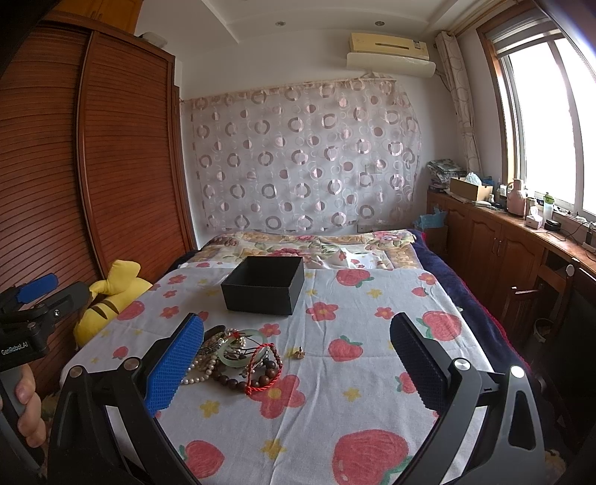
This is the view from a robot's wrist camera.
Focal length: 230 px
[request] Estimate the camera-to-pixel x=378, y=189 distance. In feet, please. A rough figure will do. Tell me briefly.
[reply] 7 feet from the camera.
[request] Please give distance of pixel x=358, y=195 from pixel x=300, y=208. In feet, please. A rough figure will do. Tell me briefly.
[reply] Straight line: 2 feet.
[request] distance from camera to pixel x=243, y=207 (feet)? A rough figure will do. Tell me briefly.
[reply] The depth is 7 feet.
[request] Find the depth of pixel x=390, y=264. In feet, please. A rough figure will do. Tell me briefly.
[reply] The camera is 4 feet from pixel x=390, y=264.
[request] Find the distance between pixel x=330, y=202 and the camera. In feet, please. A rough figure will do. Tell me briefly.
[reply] Pixel x=330, y=202 sits about 7 feet away.
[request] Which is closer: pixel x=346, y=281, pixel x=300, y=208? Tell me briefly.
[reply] Pixel x=346, y=281 is in front.
